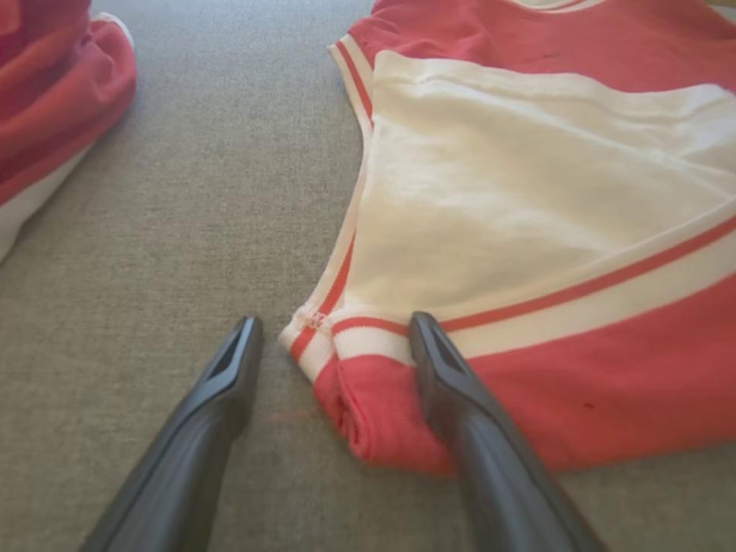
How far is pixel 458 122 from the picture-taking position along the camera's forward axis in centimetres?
13.6

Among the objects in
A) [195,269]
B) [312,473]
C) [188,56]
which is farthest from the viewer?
[188,56]

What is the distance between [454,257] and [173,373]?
8.4 cm

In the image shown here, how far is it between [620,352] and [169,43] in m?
0.24

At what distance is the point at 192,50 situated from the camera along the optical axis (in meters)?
0.18

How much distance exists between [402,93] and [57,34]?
127mm

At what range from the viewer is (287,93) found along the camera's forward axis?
16.2cm

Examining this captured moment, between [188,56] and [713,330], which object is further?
[188,56]

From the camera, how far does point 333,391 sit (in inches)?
3.67

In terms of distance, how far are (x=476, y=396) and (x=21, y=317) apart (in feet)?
0.40

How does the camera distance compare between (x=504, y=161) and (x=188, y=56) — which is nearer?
(x=504, y=161)

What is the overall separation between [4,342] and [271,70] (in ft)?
0.50

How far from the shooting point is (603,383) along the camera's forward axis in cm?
9.8

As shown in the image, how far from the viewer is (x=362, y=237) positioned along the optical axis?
0.12 m

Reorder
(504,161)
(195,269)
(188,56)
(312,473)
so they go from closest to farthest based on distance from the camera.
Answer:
(312,473) < (195,269) < (504,161) < (188,56)

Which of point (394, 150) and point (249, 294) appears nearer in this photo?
point (249, 294)

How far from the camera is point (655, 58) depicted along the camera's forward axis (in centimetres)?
17.8

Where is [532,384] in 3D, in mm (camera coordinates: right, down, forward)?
(41, 27, 99)

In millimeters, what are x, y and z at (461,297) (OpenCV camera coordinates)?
(27, 6, 112)

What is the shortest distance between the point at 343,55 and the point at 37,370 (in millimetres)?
164

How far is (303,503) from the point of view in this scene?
8.5 cm

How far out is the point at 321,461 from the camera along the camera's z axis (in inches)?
3.50

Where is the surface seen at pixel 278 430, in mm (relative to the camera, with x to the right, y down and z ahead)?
(-22, 38, 91)
